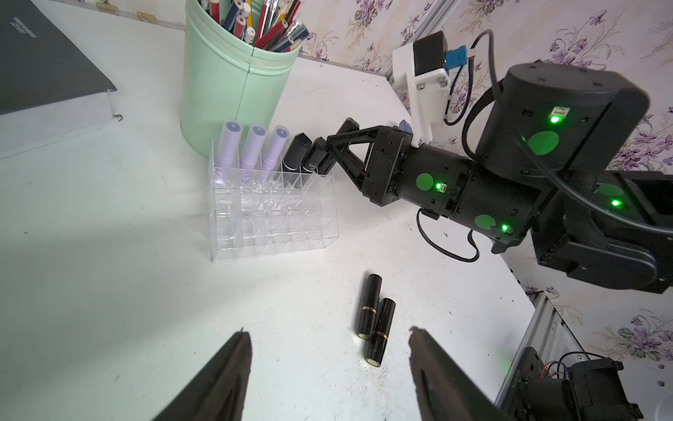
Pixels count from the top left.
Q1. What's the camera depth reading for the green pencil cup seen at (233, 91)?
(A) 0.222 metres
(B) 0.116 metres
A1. (A)

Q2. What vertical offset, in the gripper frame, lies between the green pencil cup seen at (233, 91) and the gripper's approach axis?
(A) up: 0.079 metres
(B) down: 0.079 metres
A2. (A)

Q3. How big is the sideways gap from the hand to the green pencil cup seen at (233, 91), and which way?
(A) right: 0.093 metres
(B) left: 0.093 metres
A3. (B)

